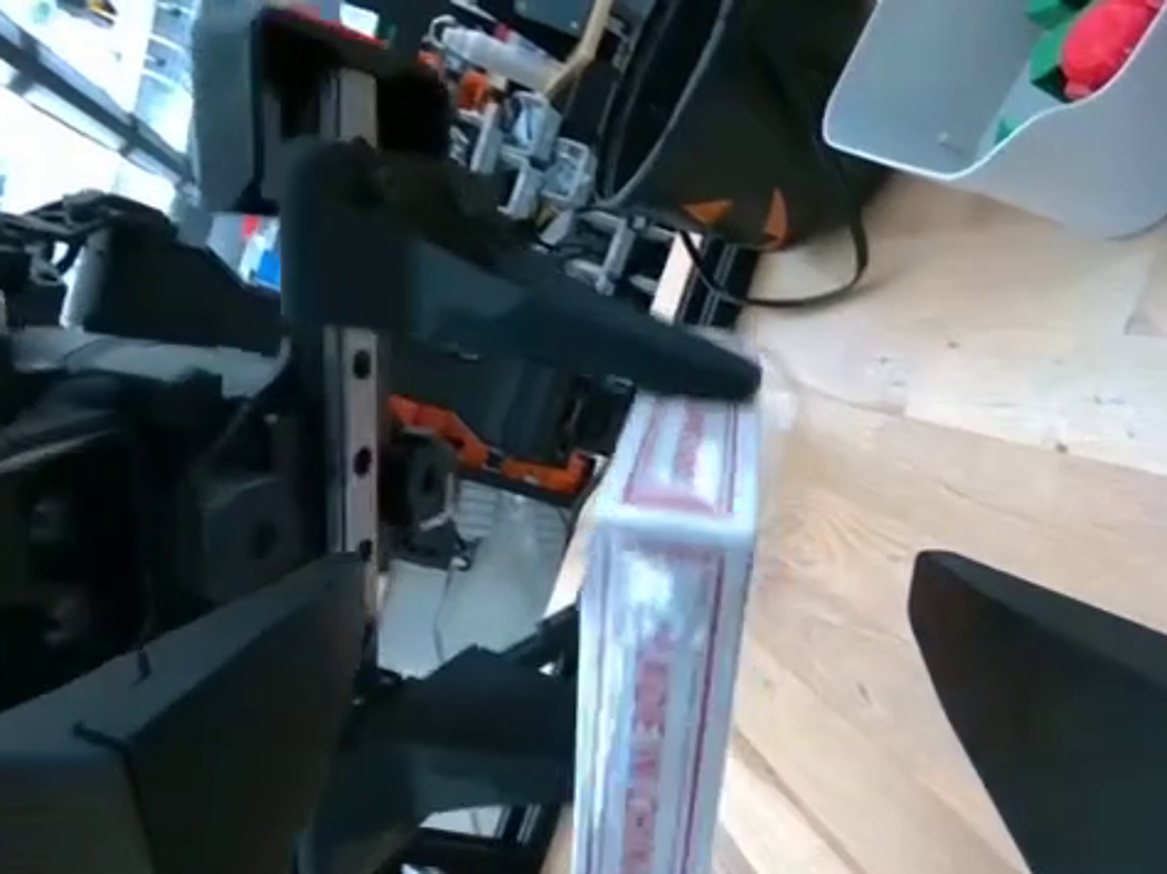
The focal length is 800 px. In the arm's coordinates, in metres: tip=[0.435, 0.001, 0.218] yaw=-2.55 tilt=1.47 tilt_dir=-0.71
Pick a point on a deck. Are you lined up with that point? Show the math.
Deck: pixel (661, 619)
Where the gripper would land if lowered vertically: right of the picture
Gap right in the picture ≈ 0.013 m (measured in the arm's xy plane; from this camera angle, the point appears left of the landing spot)
Gap up in the picture ≈ -0.017 m
Picture right, in the arm's axes = (cos(yaw), sin(yaw)) = (cos(-2.55), sin(-2.55)) = (-0.830, -0.558)
Picture up, in the arm's axes = (-sin(yaw), cos(yaw)) = (0.558, -0.830)
Move = gap right × picture right + gap up × picture up = 0.013 × (-0.830, -0.558) + (-0.017) × (0.558, -0.830) = (-0.020, 0.007) m
Target = tip + move = (0.435, 0.001) + (-0.020, 0.007) = (0.415, 0.008) m
Length of the move = √((-0.020)² + 0.007²) = 0.021 m
Lined up (within 0.02 m)? 0.021 ≥ 0.02, so no
